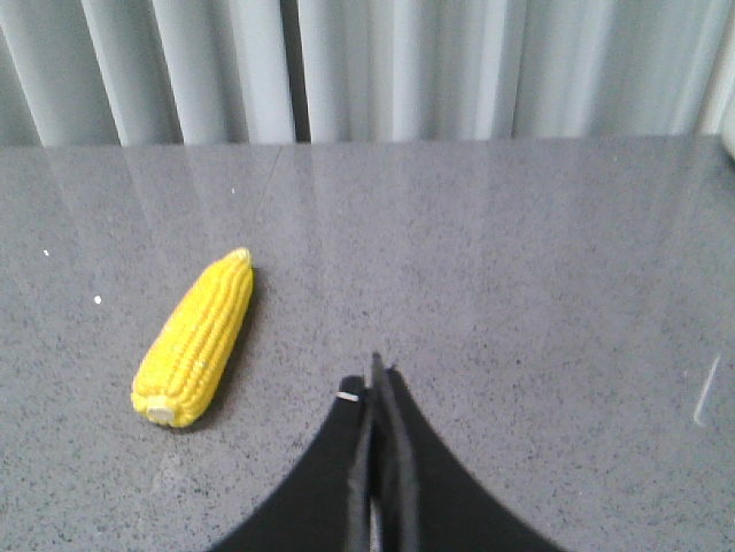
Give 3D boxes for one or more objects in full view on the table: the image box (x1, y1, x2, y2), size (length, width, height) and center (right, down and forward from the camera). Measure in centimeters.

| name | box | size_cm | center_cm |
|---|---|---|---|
| yellow corn cob | [131, 248, 254, 427] | [17.1, 4.5, 4.6] | [-11.1, 3.8, 42.0] |

